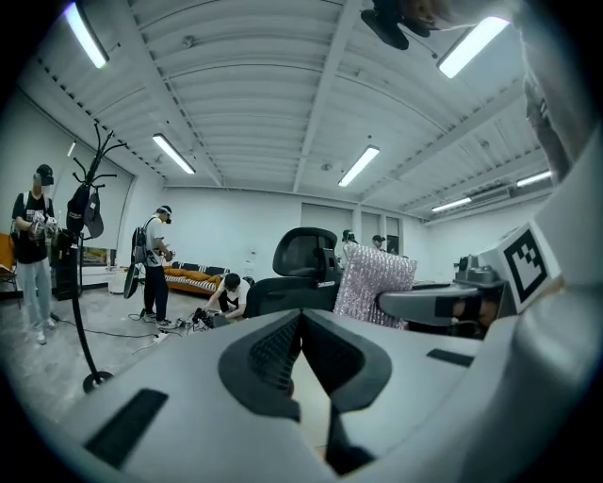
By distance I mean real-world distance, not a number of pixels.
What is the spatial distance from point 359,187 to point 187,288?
4.689m

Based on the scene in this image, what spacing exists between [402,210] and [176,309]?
619.8cm

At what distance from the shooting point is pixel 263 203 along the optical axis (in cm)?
352.6

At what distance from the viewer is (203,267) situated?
3062 mm

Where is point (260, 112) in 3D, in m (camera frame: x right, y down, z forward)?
(-0.532, -1.697, 1.464)

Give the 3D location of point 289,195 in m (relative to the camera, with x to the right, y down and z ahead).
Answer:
(-0.293, -1.200, 3.679)

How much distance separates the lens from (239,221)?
3375 millimetres

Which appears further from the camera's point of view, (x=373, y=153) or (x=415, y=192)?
(x=415, y=192)

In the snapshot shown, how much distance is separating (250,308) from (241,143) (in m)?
2.636

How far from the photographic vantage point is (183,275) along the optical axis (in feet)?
8.679

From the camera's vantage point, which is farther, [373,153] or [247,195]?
[247,195]

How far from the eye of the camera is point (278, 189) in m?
3.441

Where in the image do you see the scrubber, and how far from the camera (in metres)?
(374, 282), 0.148 metres

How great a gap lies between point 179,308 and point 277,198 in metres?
3.219

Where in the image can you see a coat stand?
(76, 300)

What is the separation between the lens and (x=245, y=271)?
3293 mm

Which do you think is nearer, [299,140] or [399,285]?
[399,285]

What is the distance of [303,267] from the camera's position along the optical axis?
49.9cm

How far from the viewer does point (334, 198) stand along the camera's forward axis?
3677 millimetres
